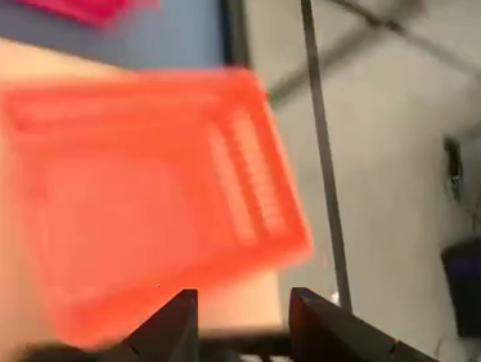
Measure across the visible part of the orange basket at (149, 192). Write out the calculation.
Actual span: about 15.1 cm
Edge pixels: (19, 224), (279, 140)
Span in the image = sqrt((279 - 19)^2 + (224 - 140)^2) = 273 px
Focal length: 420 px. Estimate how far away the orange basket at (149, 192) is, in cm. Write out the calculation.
Depth = focal length * actual span / span in the image = 420 * 15.1 / 273 = 23.2 cm
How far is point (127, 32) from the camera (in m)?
0.321
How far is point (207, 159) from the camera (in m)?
0.277
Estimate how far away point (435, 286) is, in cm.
187.6
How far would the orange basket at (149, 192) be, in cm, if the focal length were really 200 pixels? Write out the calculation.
Depth = focal length * actual span / span in the image = 200 * 15.1 / 273 = 11.1 cm
